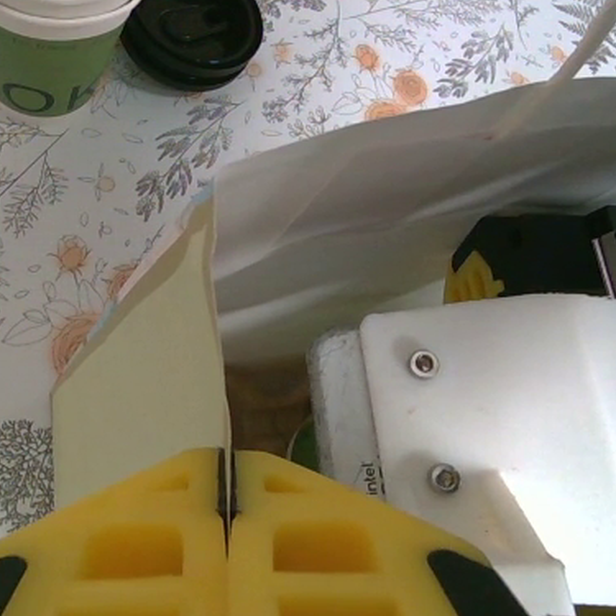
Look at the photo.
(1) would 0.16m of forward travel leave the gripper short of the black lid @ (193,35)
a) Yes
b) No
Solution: a
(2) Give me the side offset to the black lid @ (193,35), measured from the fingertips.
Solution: 1.6cm to the left.
